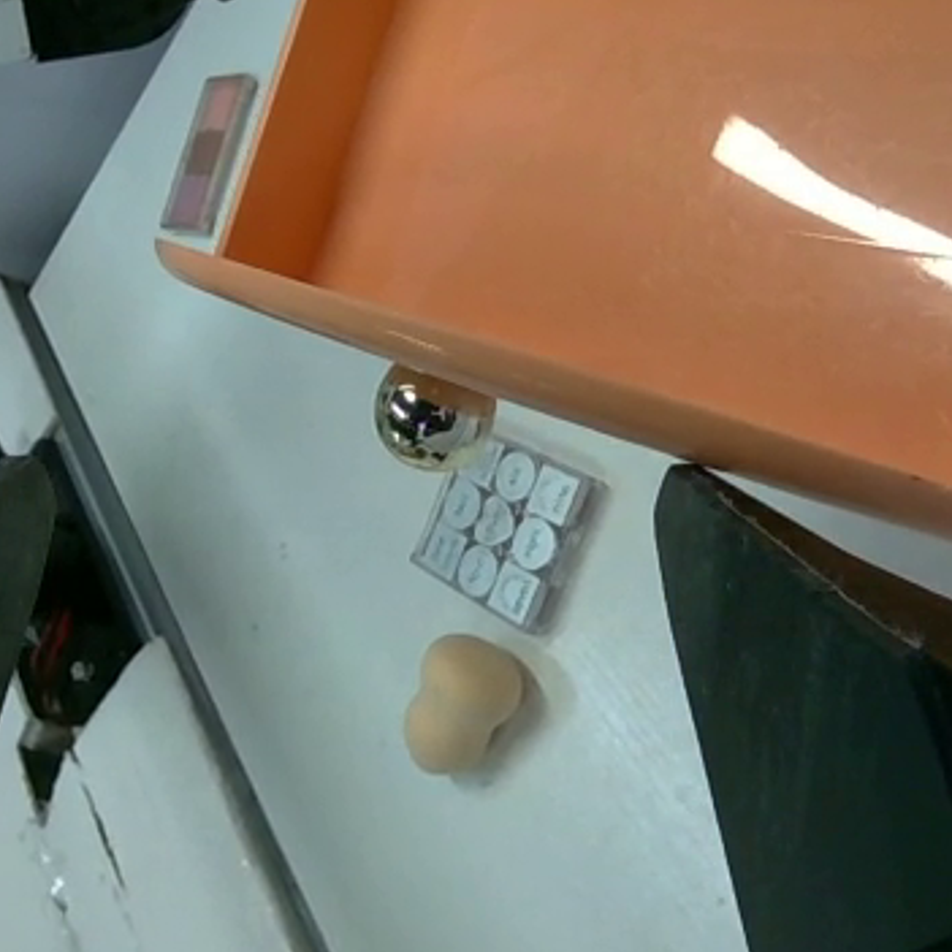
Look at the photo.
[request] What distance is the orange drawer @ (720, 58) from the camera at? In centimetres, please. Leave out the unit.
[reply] 20.6
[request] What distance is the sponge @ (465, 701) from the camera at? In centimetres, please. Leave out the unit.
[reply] 38.6
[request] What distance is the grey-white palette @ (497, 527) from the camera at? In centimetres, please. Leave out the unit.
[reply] 42.4
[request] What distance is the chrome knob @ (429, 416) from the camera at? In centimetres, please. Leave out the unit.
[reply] 19.6
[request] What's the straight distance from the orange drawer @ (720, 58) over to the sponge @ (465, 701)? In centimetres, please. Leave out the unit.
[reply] 26.1
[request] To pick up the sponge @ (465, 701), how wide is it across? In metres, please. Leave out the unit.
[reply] 0.034
